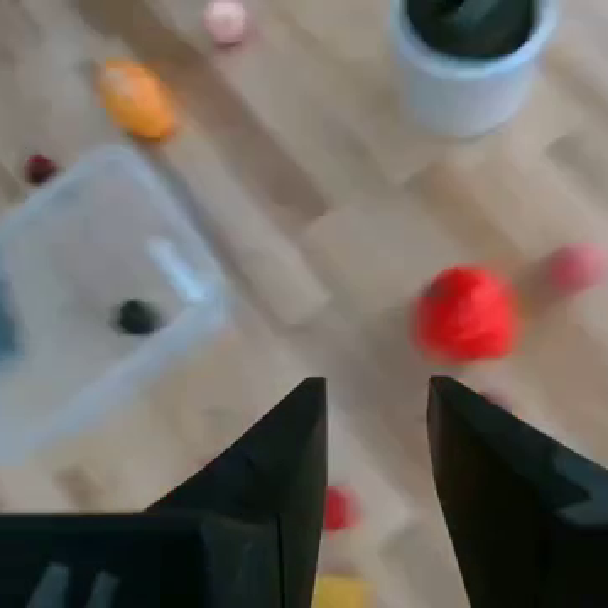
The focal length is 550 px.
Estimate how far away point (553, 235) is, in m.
0.37
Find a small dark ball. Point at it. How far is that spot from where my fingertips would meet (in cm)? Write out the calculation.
Where the fingertips would meet: pixel (385, 400), depth ≈ 10.9 cm
Small dark ball: pixel (137, 313), depth ≈ 37.1 cm
Forward = object depth - fingertip depth = 37.1 - 10.9 = 26.2 cm
Right of the fingertips ≈ -14.2 cm
Down from the fingertips ≈ -1.4 cm
Distance = √(forward² + right² + down²) = √(26.2² + (-14.2)² + (-1.4)²) = 29.8 cm
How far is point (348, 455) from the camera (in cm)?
35.2
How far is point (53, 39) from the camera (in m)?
0.45
